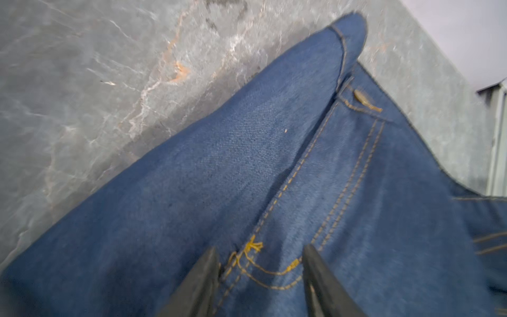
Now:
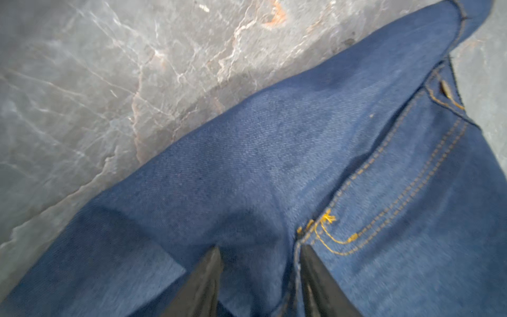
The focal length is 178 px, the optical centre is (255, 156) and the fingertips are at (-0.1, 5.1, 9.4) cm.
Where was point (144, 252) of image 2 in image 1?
out of view
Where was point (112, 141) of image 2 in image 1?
[26, 216]
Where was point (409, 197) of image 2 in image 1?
[345, 205]
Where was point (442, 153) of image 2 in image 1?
[367, 154]
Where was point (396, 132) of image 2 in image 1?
[316, 142]
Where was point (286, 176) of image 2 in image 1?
[194, 208]
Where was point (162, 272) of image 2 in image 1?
out of view
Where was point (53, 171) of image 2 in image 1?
out of view
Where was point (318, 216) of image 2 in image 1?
[241, 246]
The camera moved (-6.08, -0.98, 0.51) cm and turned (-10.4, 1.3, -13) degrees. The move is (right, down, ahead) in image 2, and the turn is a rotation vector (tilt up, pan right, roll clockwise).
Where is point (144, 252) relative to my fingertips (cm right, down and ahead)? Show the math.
Match in image 1: out of view, so can't triangulate
Depth by eye: about 9.3 cm
Right of the camera: about -5.8 cm
Down from the camera: about 4.7 cm
From the fingertips = (right, down, depth) - fingertips = (-5.8, 4.7, 9.3) - (-0.1, 5.1, 9.4) = (-5.7, -0.4, -0.1) cm
Would the fingertips close on that exact spot? no
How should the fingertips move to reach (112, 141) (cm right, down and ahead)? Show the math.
Match in image 1: (26, 216)
Lens distortion: small
With the camera's turn undone = (26, 216) rotated by (10.4, -1.3, 13) degrees = (15, 130)
Parallax in x = 15 - 112 = -97 px
Pixels from centre = 15 - 255 = -240 px
Depth = (focal length * move right - pixels from centre * move ahead) / parallax = (178 * (-6.08) - (-240) * 0.51) / (-97) = (-1082.24 - (-122.4)) / (-97) = -959.84 / (-97) = 9.9 cm
Right of the camera = (x - centre x) * depth / focal length = (112 - 255) * 9.9 / 178 = -8.0 cm
Down from the camera = (y - centre y) * depth / focal length = (141 - 156) * 9.9 / 178 = -0.8 cm
From the fingertips = (right, down, depth) - fingertips = (-8.0, -0.8, 9.9) - (-0.1, 5.1, 9.4) = (-7.9, -5.9, 0.5) cm
Would the fingertips close on that exact spot? no
